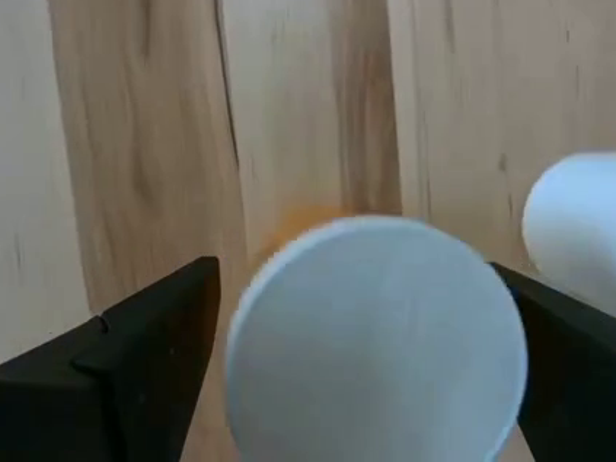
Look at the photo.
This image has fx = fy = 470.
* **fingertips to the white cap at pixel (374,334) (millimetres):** 43
